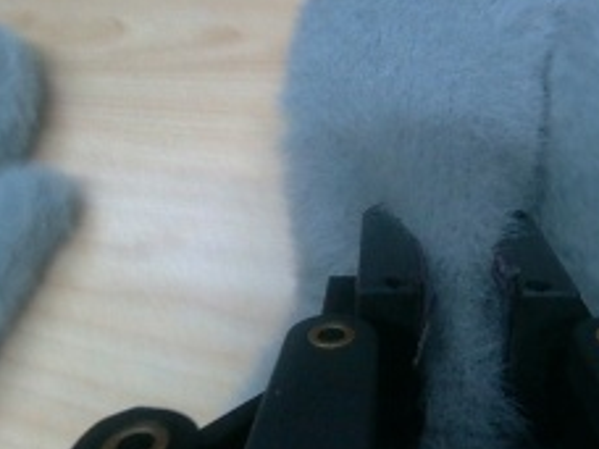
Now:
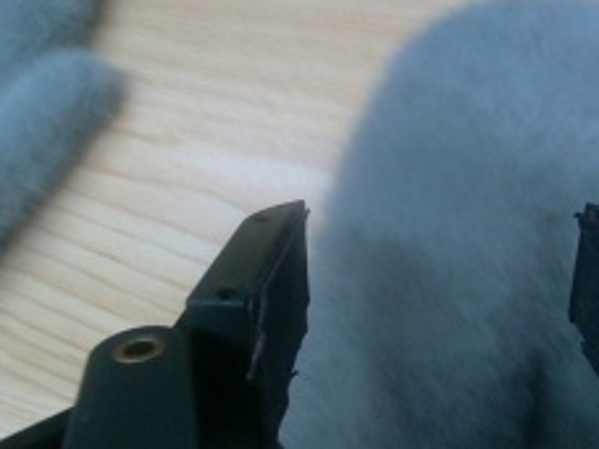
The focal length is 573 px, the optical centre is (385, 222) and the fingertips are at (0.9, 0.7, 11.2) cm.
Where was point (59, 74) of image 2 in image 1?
[9, 190]
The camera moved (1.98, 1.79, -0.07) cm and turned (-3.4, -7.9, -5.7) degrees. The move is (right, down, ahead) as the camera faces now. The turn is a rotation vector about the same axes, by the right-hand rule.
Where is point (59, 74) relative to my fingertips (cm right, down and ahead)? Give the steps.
Same point in image 1: (9, 190)
Lens distortion: small
With the camera's turn undone = (9, 190) rotated by (3.4, 7.9, 5.7) degrees = (117, 128)
Parallax in x = 117 − 59 = 58 px
Pixels from centre = 117 − 385 = -268 px
Depth = (focal length × move right − pixels from centre × move ahead) ÷ parallax = (573 × 1.98 − (-268) × (-0.07)) ÷ 58 = (1134.54 − 18.76) ÷ 58 = 1115.78 ÷ 58 = 19.2 cm
Right of the camera = (x − centre x) × depth ÷ focal length = (59 − 385) × 19.2 ÷ 573 = -10.9 cm
Down from the camera = (y − centre y) × depth ÷ focal length = (74 − 222) × 19.2 ÷ 573 = -5.0 cm
From the fingertips = (right, down, depth) − fingertips = (-10.9, -5.0, 19.2) − (0.9, 0.7, 11.2) = (-11.8, -5.7, 8.0) cm
Would closing now pinch that exact spot? no
